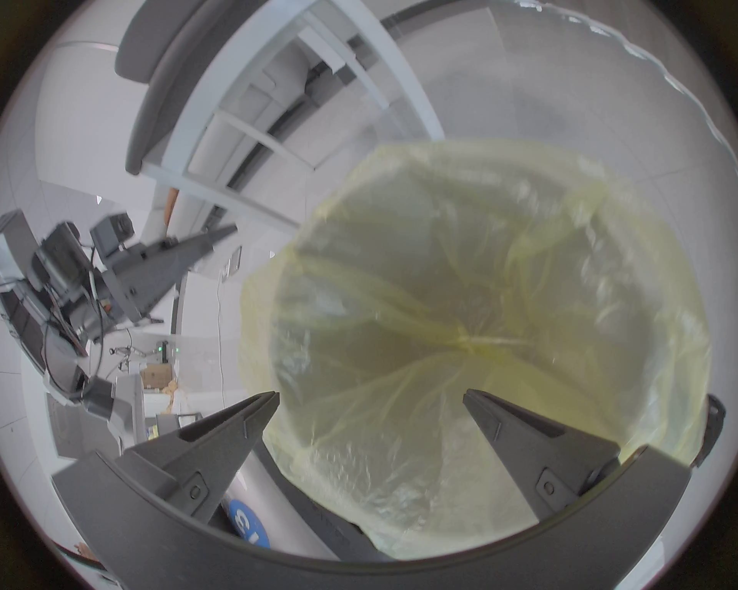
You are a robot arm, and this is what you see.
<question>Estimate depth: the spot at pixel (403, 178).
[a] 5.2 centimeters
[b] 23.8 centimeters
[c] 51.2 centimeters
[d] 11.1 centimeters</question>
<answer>[d] 11.1 centimeters</answer>
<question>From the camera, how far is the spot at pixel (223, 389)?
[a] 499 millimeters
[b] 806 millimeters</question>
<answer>[b] 806 millimeters</answer>
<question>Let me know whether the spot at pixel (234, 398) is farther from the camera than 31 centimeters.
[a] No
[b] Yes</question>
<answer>[b] Yes</answer>
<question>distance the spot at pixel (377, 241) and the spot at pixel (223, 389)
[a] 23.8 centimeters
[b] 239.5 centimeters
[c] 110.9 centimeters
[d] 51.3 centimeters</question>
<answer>[c] 110.9 centimeters</answer>
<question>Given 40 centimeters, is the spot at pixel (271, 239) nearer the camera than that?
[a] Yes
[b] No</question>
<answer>[b] No</answer>
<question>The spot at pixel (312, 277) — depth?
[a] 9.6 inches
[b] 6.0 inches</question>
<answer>[b] 6.0 inches</answer>
